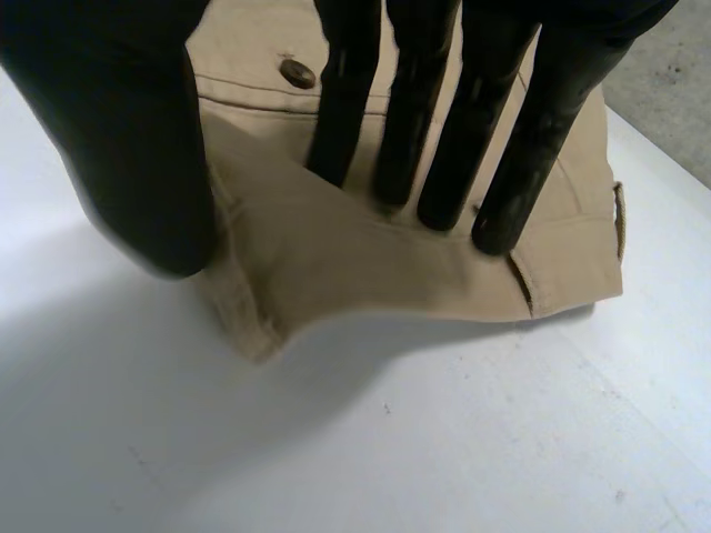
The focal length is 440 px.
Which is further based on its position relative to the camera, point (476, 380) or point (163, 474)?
point (476, 380)

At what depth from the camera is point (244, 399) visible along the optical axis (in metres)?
0.113

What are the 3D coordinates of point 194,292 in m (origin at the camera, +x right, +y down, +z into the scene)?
(-0.045, 0.009, 0.127)

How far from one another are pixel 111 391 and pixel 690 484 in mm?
208

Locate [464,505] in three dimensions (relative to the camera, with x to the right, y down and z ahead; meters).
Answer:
(0.031, 0.067, 0.120)

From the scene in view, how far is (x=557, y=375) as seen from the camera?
174 mm

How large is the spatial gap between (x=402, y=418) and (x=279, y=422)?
1.47 inches

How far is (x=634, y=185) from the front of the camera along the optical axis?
0.397 meters

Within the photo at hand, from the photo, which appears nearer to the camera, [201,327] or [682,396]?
[201,327]

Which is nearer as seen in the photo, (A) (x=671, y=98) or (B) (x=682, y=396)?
(B) (x=682, y=396)

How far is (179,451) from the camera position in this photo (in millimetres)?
102

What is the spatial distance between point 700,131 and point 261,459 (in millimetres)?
688

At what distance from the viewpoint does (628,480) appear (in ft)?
0.509

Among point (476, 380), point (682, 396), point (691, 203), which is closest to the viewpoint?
point (476, 380)

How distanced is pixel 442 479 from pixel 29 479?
0.099 meters

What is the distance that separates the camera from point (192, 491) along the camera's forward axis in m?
0.099

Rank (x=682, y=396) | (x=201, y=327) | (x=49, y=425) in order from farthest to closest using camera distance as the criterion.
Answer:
(x=682, y=396), (x=201, y=327), (x=49, y=425)

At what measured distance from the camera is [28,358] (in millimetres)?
102

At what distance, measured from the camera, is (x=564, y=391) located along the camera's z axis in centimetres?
17.0

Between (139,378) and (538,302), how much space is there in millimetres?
157

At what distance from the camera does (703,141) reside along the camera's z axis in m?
0.560

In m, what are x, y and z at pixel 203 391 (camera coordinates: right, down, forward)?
(-0.038, 0.033, 0.111)

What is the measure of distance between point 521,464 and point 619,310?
136 mm
